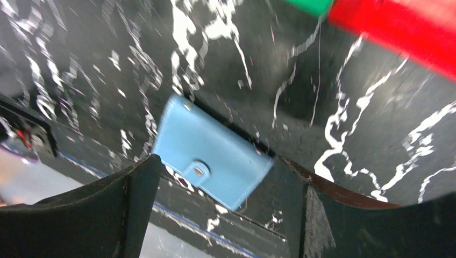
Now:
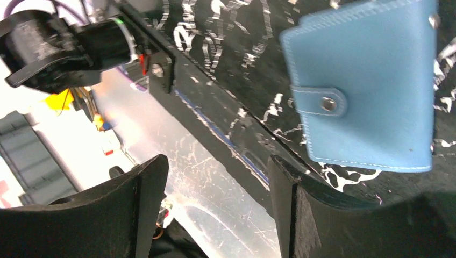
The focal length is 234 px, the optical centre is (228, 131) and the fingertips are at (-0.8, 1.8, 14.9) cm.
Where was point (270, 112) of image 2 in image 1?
[125, 146]
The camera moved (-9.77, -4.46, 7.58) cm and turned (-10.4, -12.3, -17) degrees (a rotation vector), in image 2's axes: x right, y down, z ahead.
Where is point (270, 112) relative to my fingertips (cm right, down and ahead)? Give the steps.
Same point in image 1: (125, 146)
Lens distortion: small
With the camera's turn undone = (125, 146) rotated by (10.4, 12.3, 17) degrees = (185, 82)
Parallax in x = 185 - 270 = -85 px
Pixels from centre = 185 - 228 = -43 px
Depth = (focal length × move right - pixels from centre × move ahead) / parallax = (234 × (-9.77) - (-43) × 7.58) / (-85) = (-2286.18 - (-325.94)) / (-85) = -1960.24 / (-85) = 23.1 cm
Right of the camera = (x - centre x) × depth / focal length = (270 - 228) × 23.1 / 234 = 4.1 cm
Down from the camera = (y - centre y) × depth / focal length = (112 - 131) × 23.1 / 234 = -1.9 cm
From the fingertips = (right, down, depth) - fingertips = (4.1, -1.9, 23.1) - (-0.8, 1.8, 14.9) = (4.9, -3.7, 8.2) cm
Between the fingers? no
